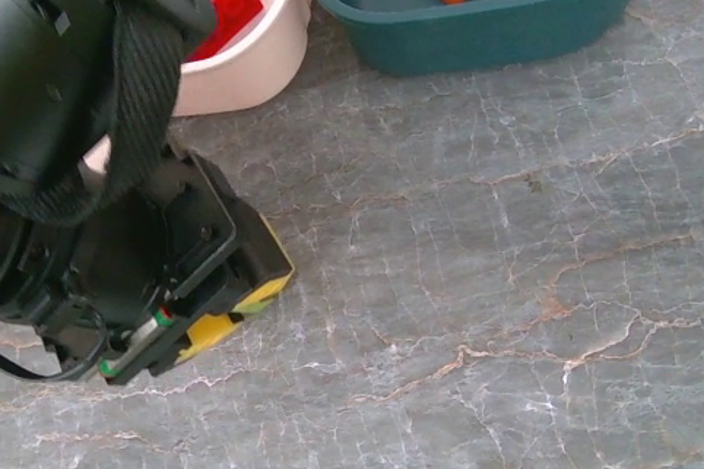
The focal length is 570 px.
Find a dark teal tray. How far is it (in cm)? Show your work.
Position in the image: (400, 27)
Opposite edges: (342, 20), (617, 20)
Size in pixels = 617 − 342 = 275 px
True size ≈ 13.2 cm
Distance = focal length × true size / size in pixels = 570 × 13.2 / 275 = 27.4 cm
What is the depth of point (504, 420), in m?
0.269
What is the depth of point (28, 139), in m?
0.120
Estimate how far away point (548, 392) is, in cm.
26.5
